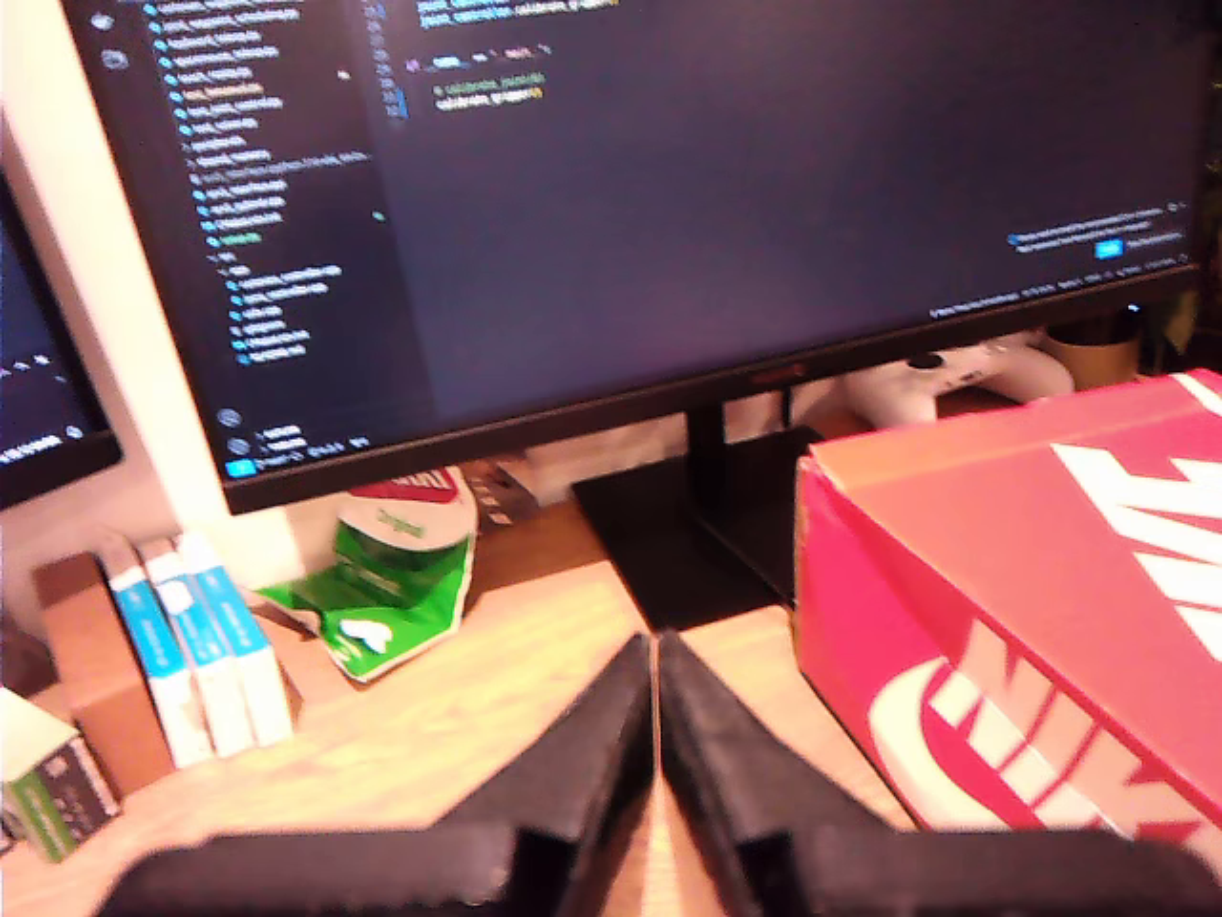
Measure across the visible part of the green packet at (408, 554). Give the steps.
Actual size ≈ 11.3 cm
Endpoints: (326, 647), (469, 488)
Apparent size = sqrt((469 - 326)^2 + (647 - 488)^2) = 214 px
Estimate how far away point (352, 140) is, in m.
0.360
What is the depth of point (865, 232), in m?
0.445
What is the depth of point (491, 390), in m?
0.414
